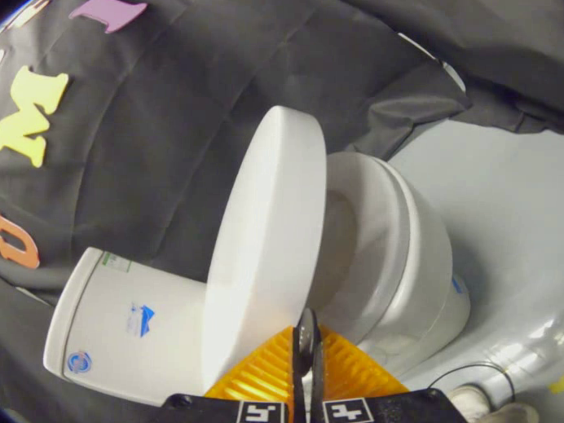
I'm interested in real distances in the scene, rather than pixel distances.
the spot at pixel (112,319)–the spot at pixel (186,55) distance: 87 cm
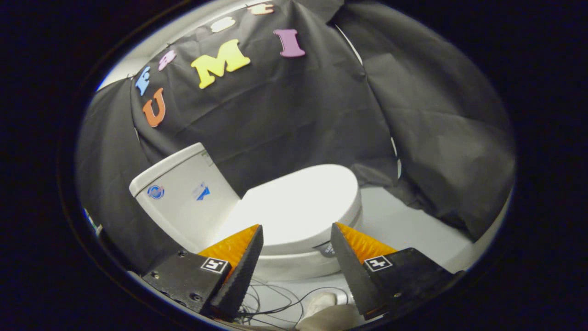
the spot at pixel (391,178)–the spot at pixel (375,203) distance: 31 cm
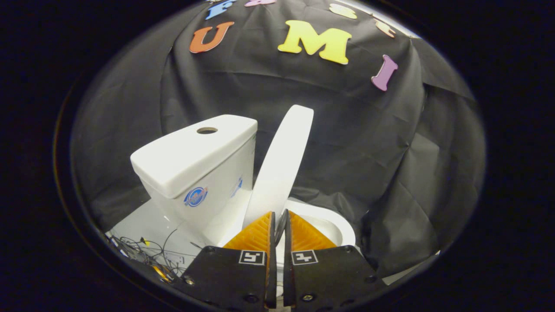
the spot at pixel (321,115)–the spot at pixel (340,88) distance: 25 cm
